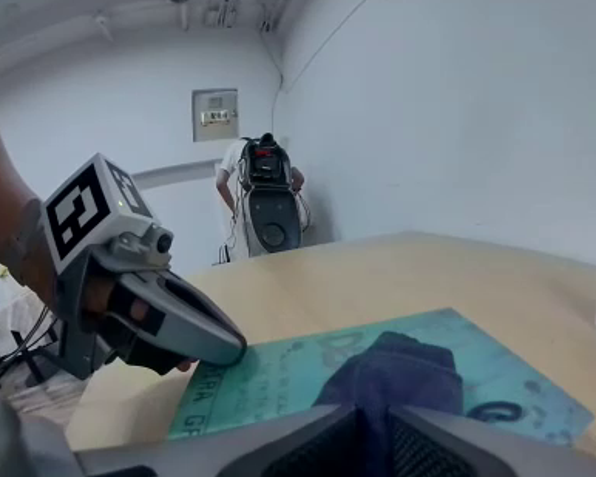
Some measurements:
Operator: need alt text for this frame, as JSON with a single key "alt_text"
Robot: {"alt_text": "Wrist-level view of a gripper holding dark fabric over a teal printed sheet on a pale wooden table, with another hand-worn device at left and a person near a white wall behind."}
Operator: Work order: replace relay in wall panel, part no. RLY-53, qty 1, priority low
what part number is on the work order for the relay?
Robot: RLY-53
Operator: What's the range from the camera to the surface at 209,209?
Robot: It's about 2652 millimeters away.
Operator: how far is it the surface at 167,391 to the surface at 375,181
Robot: Close to 1292 millimeters.
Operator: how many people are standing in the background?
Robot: There is one person in the background.
Operator: Work out which of the book at 521,391 and the surface at 514,243 is closer to the camera.
Robot: The book at 521,391 is closer.
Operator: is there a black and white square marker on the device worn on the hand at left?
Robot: Yes, there's a black and white marker on it.
Operator: Am I right that the surface at 375,181 is closer to the camera than the spot at 389,369, or not? (yes/no)
Robot: no
